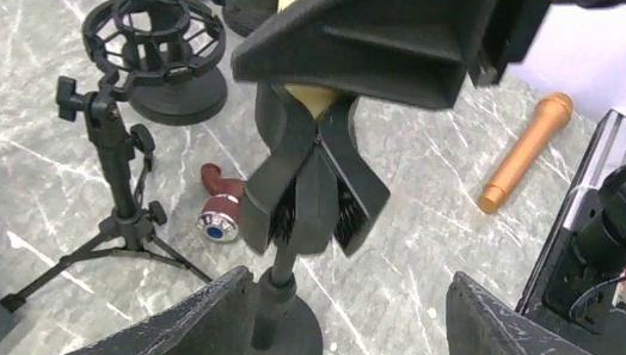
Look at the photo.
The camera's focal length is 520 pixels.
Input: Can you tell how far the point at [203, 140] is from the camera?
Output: 586 mm.
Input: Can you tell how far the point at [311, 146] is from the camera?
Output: 199 mm.
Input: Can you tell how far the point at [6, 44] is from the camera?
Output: 628 mm.
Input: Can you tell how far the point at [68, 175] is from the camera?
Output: 533 mm.
